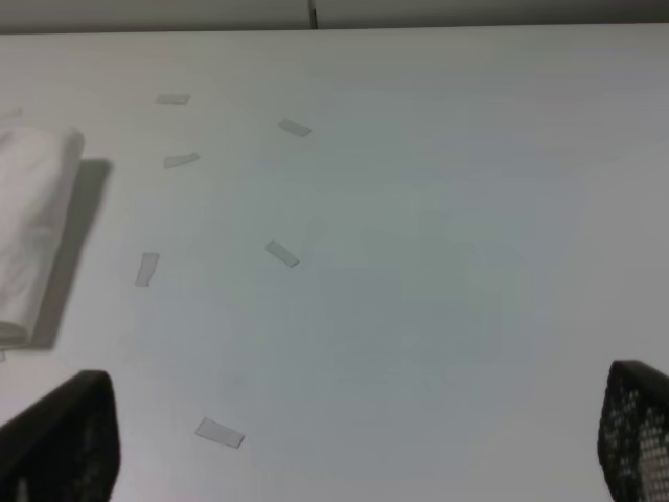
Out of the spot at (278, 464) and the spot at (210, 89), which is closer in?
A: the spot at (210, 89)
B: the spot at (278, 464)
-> B
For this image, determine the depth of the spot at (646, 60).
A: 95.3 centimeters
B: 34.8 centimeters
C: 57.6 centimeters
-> C
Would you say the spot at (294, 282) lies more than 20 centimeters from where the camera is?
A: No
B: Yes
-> B
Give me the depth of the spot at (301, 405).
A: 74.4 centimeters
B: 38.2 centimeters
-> B
